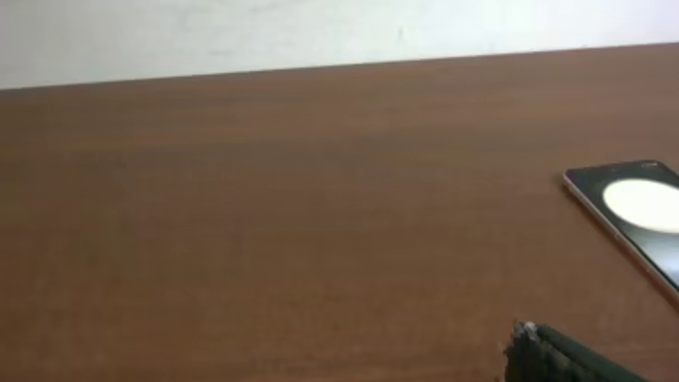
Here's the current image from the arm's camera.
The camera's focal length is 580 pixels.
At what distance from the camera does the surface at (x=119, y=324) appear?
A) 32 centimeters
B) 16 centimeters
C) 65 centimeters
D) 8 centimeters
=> A
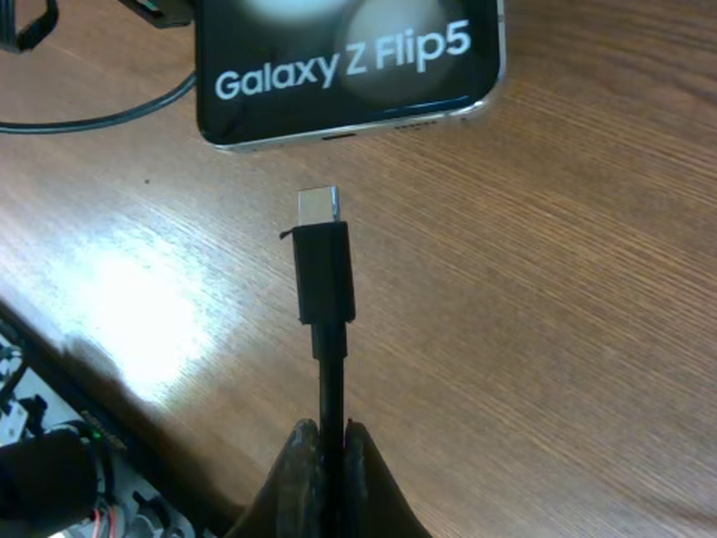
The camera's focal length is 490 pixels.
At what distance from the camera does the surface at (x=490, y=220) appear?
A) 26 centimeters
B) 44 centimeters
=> A
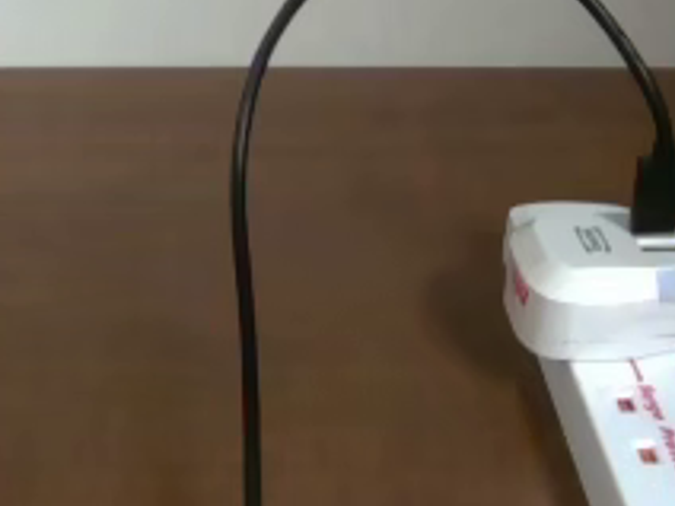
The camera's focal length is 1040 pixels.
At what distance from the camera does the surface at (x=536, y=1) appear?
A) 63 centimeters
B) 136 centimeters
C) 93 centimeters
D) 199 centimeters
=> A
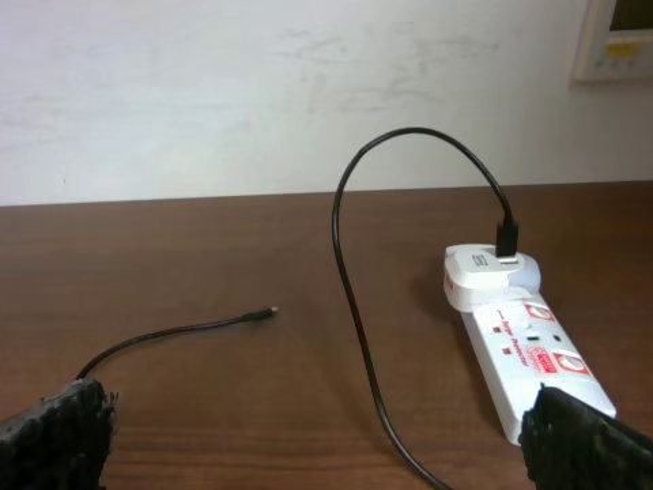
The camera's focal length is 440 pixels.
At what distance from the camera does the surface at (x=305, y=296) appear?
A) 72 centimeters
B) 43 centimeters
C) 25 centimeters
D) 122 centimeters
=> B
